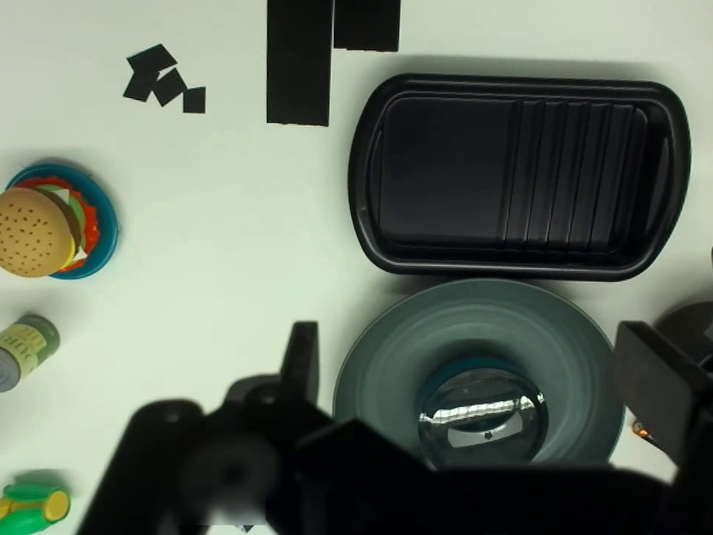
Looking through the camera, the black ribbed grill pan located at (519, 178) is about 444 mm away.
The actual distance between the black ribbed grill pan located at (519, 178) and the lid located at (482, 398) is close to 186 mm.
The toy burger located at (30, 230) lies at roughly 407 mm from the camera.
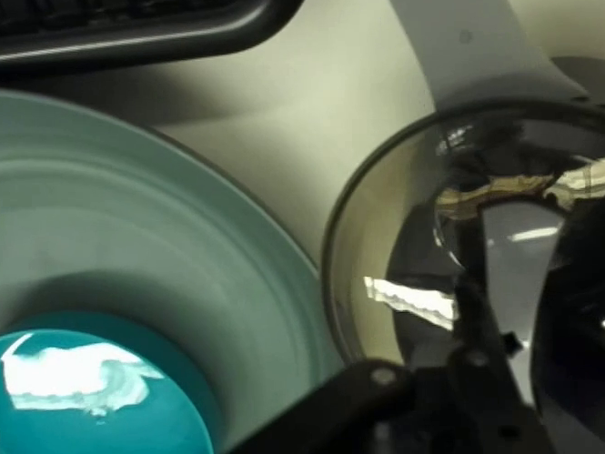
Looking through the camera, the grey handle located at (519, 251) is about 155 mm away.
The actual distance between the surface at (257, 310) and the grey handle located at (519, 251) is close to 146 mm.
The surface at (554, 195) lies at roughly 153 mm from the camera.
